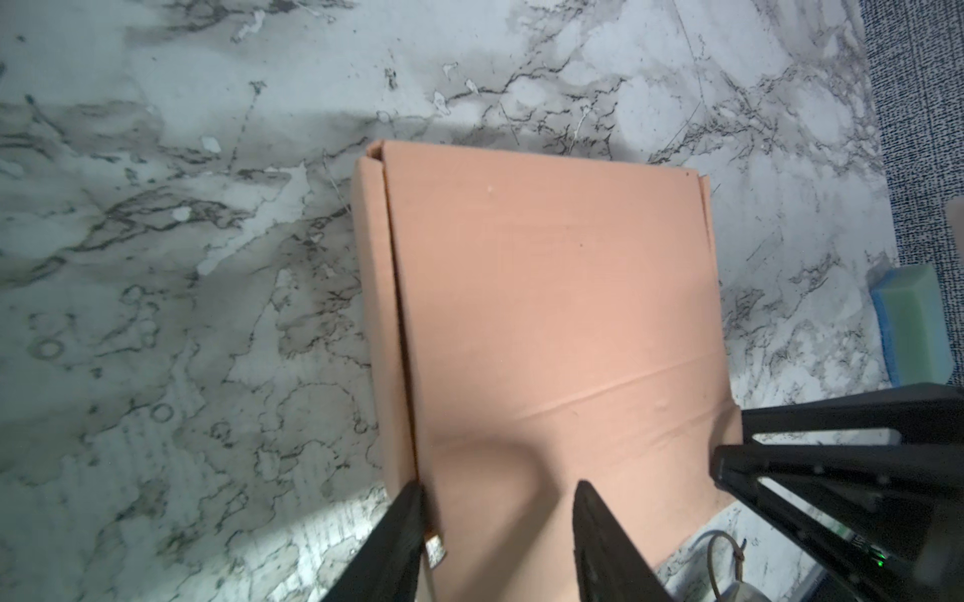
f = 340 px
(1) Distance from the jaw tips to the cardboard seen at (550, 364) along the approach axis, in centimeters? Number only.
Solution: 2
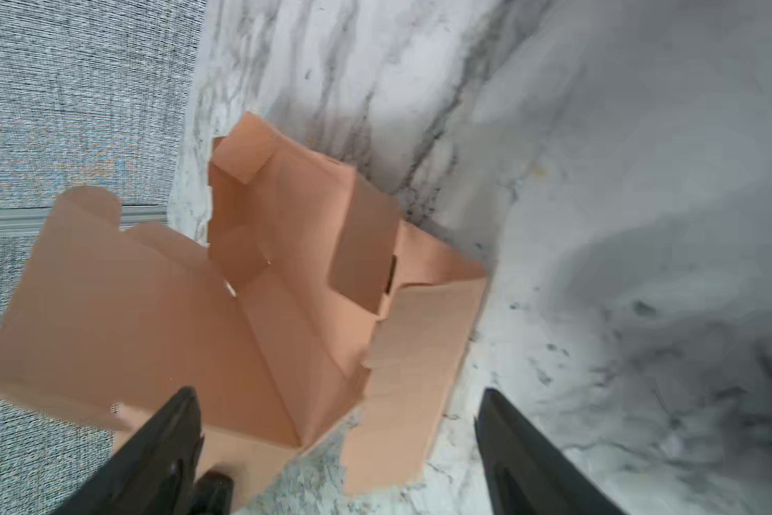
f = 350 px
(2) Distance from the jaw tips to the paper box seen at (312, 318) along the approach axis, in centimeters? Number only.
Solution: 12
